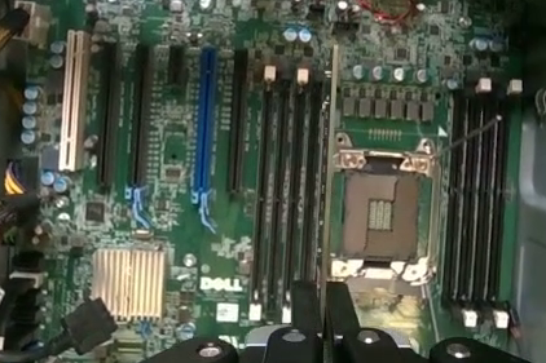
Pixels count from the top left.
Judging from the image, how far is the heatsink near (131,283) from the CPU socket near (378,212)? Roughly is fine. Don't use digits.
Six inches.
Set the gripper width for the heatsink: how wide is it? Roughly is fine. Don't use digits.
Two inches.
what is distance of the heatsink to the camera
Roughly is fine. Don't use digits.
Twelve inches.
